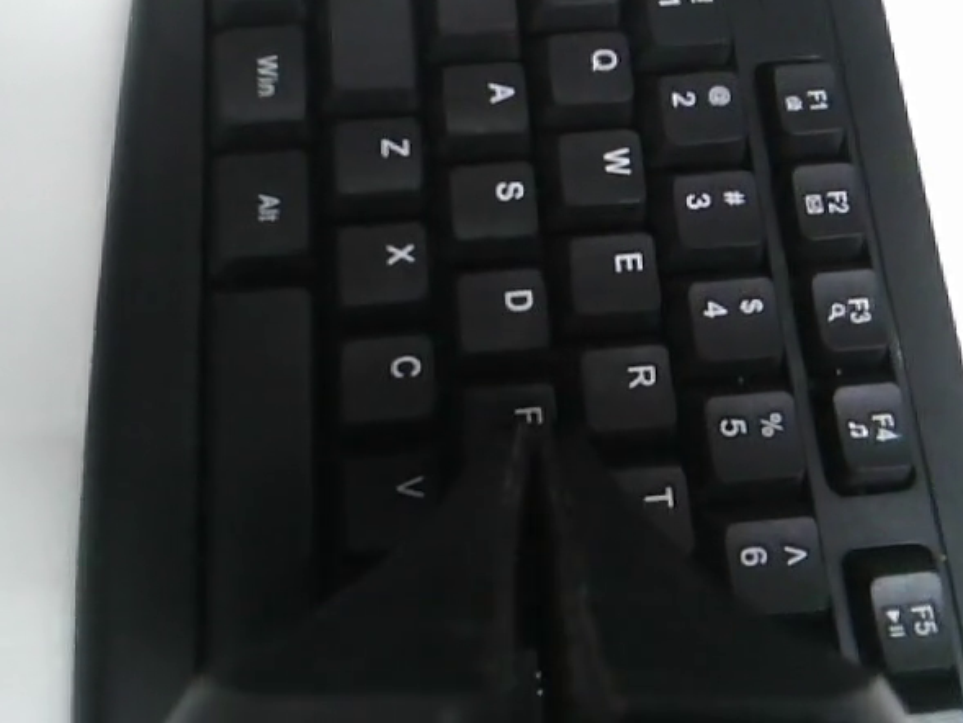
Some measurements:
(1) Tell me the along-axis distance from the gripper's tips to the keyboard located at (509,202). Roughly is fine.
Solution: 3 cm
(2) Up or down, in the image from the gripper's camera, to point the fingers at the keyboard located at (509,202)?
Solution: up
